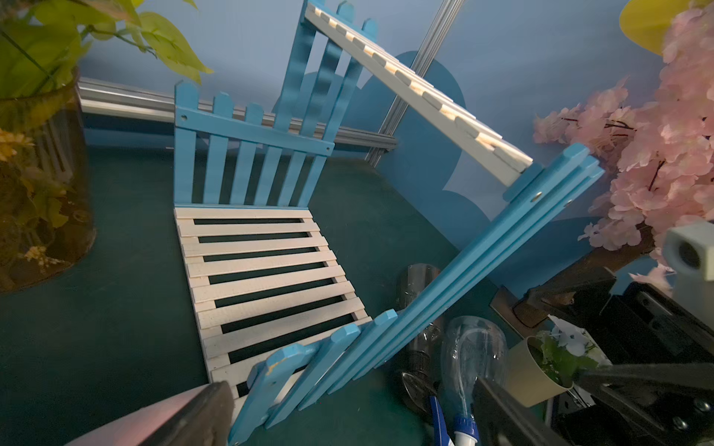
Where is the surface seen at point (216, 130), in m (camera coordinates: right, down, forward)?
(-0.155, -0.107, 0.282)

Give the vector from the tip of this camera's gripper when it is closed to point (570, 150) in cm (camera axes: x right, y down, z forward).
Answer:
(10.3, -8.7, 2.3)

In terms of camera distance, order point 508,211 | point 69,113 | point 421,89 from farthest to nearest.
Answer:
point 69,113
point 421,89
point 508,211

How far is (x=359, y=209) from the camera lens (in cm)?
54.1

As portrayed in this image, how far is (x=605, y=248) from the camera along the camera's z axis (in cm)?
45.9

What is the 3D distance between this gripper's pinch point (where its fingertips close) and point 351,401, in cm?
22.3

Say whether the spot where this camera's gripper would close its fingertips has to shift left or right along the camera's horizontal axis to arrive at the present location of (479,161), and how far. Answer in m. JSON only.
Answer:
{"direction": "right", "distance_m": 0.070}

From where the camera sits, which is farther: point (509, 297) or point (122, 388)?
point (509, 297)

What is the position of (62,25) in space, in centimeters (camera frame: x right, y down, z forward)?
(-19.2, -12.8, 16.4)

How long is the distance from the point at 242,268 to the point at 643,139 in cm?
59.0

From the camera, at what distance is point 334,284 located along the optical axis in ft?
1.175

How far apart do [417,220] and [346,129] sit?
11.17 inches

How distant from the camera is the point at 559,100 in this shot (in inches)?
20.49

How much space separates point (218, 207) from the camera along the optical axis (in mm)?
348

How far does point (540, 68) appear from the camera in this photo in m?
0.532

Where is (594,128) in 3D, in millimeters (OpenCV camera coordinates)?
(455, -184, 471)

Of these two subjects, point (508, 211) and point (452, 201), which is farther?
point (452, 201)

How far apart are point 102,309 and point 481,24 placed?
0.825m

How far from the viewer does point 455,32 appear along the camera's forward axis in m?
0.623

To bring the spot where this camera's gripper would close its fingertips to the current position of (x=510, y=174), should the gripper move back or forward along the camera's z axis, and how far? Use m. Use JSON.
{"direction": "forward", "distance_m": 0.037}

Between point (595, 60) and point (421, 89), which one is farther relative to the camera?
point (595, 60)

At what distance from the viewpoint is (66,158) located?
0.202 metres

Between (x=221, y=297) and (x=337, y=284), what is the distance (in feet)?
0.490

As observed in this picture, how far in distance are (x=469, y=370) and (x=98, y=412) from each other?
37.8cm

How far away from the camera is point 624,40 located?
17.91 inches

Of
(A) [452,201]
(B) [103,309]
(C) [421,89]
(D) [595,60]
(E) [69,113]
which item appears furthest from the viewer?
(A) [452,201]

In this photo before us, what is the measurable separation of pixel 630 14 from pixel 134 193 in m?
0.846
